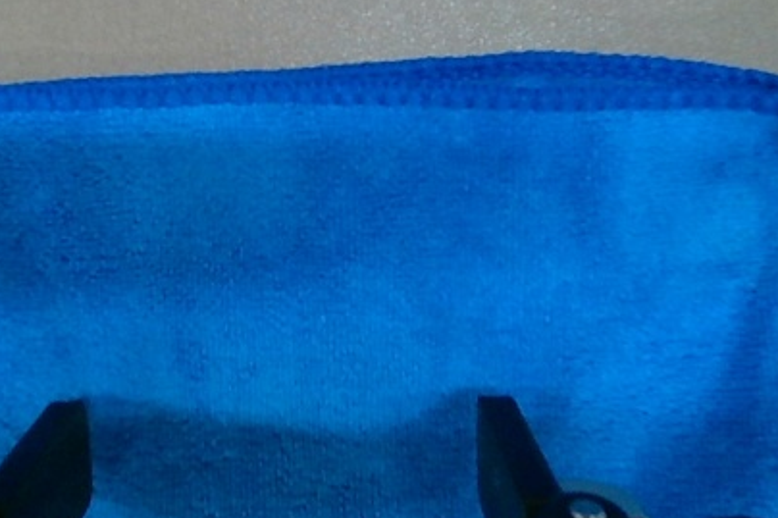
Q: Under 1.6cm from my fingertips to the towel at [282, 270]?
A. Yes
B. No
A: B.
